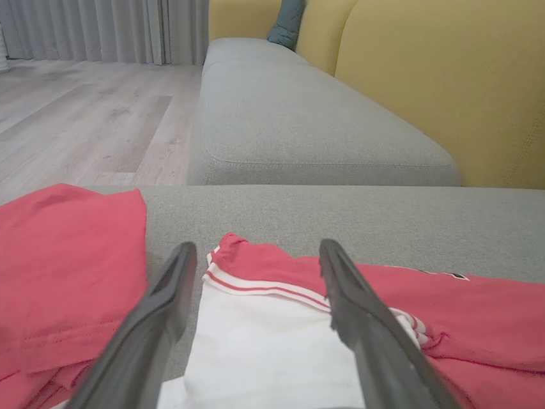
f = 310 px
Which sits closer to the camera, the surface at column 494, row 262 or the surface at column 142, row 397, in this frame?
Of the surface at column 142, row 397 and the surface at column 494, row 262, the one nearer the lens is the surface at column 142, row 397.
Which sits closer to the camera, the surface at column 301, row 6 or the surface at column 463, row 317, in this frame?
Of the surface at column 463, row 317 and the surface at column 301, row 6, the one nearer the lens is the surface at column 463, row 317.
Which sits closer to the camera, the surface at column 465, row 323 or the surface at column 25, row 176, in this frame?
Of the surface at column 25, row 176 and the surface at column 465, row 323, the one nearer the lens is the surface at column 465, row 323.
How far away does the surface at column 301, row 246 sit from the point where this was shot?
The distance between the lens and the surface at column 301, row 246 is 29.9 cm.
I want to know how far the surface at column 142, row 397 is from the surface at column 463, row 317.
The straight-line distance between the surface at column 142, row 397 and the surface at column 463, row 317 is 22.8 cm.
